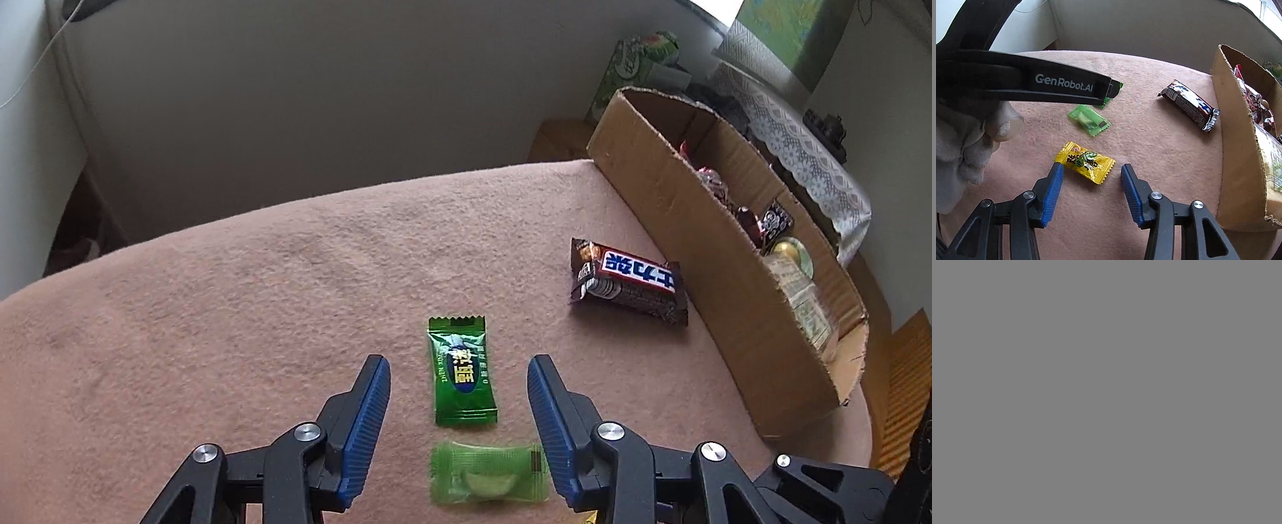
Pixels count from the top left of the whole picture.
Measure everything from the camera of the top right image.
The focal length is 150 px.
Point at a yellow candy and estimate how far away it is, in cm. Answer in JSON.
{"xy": [1085, 164], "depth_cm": 12.4}
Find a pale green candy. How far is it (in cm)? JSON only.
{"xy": [1090, 119], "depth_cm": 16.0}
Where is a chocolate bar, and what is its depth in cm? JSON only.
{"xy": [1189, 105], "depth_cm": 13.7}
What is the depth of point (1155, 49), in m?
0.56
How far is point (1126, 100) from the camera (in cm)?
17.4
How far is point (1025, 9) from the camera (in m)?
0.43
